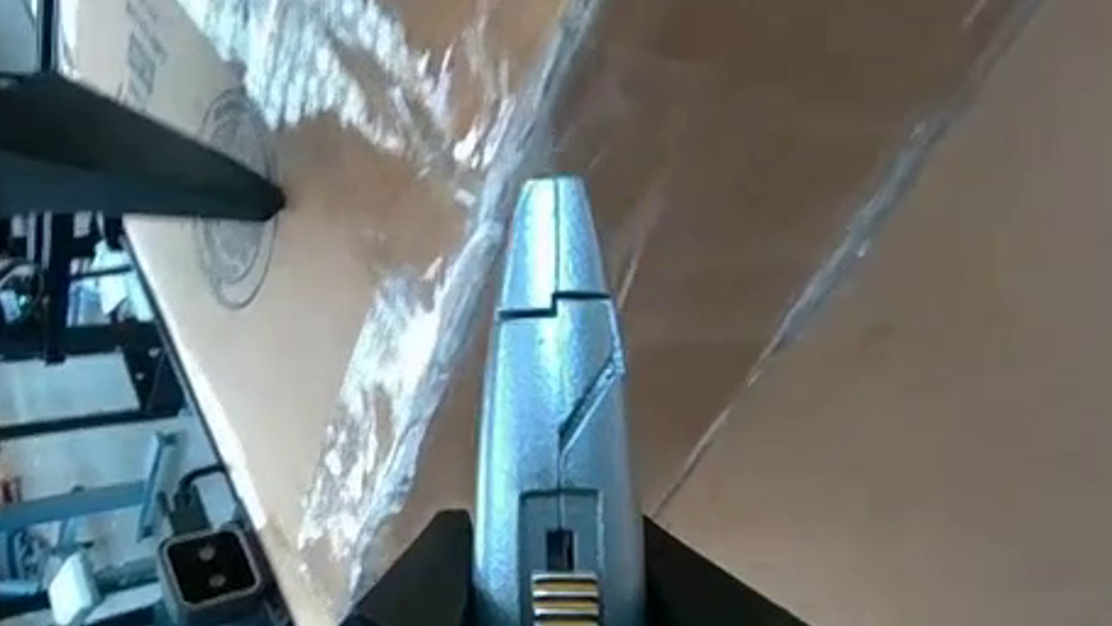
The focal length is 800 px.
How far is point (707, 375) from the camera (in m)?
0.17
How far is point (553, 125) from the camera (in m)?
0.11
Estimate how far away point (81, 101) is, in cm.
18.3
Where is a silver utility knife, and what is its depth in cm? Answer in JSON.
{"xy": [543, 416], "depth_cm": 8.0}
